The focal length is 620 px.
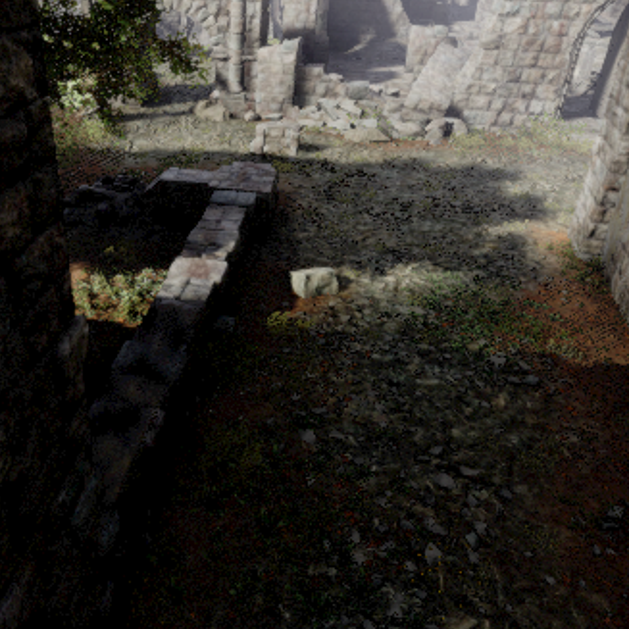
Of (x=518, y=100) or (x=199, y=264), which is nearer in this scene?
(x=199, y=264)

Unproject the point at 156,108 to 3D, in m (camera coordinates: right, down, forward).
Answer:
(-5.95, -7.69, 21.81)

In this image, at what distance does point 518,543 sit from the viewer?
7.20m

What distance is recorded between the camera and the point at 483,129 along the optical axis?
68.8 feet

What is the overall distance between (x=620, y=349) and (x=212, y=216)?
7.03m

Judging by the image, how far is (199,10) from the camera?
19861 mm

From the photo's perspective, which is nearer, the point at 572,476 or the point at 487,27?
the point at 572,476

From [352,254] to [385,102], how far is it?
34.3ft

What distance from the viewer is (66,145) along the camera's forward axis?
1670cm

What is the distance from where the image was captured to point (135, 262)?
11497 millimetres

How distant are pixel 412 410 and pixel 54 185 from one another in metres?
6.67

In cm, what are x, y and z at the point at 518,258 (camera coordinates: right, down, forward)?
(391, -117, 1318)

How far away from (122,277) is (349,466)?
553 centimetres

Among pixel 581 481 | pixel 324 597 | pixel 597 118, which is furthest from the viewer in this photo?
pixel 597 118

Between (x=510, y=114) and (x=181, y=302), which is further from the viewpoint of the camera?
(x=510, y=114)

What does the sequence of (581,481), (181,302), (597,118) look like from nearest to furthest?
(581,481), (181,302), (597,118)

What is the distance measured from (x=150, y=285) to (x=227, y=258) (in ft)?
5.27

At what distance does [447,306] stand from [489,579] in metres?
5.35

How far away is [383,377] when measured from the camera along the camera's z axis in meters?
9.37

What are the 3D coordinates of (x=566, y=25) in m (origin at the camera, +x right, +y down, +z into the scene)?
(7.30, -8.69, 19.44)

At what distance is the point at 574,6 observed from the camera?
19.1 metres

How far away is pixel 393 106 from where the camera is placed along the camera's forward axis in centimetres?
2121

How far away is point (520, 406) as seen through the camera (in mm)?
9178
